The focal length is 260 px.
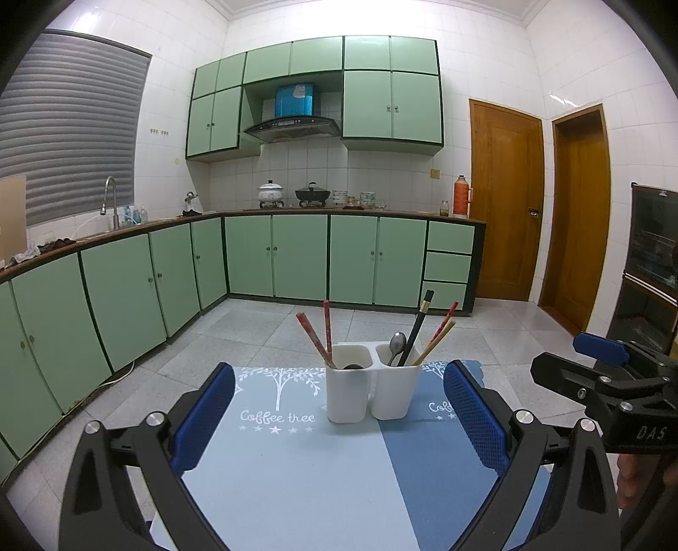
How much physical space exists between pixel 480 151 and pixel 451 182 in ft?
1.493

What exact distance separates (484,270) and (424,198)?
94.6 centimetres

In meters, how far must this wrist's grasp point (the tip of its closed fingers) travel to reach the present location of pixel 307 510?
0.273

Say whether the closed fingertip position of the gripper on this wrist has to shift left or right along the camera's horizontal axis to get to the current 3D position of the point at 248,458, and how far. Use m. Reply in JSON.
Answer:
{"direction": "left", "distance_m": 0.136}

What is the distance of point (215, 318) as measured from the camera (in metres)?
1.851

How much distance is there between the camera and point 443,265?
1.855m

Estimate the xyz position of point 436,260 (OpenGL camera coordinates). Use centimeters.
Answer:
(72.3, 20.9, -185.3)

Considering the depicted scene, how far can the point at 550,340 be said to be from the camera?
1.550 m

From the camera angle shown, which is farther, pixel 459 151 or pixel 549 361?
pixel 459 151

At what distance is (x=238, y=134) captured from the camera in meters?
1.854

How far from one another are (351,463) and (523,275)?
278.5 centimetres

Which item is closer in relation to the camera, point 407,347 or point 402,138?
point 407,347

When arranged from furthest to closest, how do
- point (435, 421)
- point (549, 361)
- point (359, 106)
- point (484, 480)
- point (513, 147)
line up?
1. point (513, 147)
2. point (359, 106)
3. point (435, 421)
4. point (484, 480)
5. point (549, 361)

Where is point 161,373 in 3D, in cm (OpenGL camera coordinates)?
(-100.0, -47.5, -114.8)

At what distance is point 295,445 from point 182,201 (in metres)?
2.512

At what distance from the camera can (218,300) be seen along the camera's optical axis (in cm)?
208.3

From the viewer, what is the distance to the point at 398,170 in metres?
2.167

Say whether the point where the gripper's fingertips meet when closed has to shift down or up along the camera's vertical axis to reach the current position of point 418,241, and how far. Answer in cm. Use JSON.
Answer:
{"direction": "up", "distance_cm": 37.7}

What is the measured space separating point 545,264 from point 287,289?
259.5 centimetres

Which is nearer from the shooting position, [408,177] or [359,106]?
[359,106]

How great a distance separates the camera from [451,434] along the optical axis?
36.1 centimetres

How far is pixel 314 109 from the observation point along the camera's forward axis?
1.919 m

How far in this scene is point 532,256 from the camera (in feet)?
7.179

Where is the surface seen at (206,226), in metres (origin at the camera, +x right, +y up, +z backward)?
(-1.048, 0.484, -1.807)

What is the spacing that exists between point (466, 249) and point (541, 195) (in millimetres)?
1326

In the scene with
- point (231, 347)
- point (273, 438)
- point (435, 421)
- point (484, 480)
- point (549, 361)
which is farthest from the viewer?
point (231, 347)

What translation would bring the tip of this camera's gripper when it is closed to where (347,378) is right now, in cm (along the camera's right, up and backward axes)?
(1.1, -9.3, -22.5)
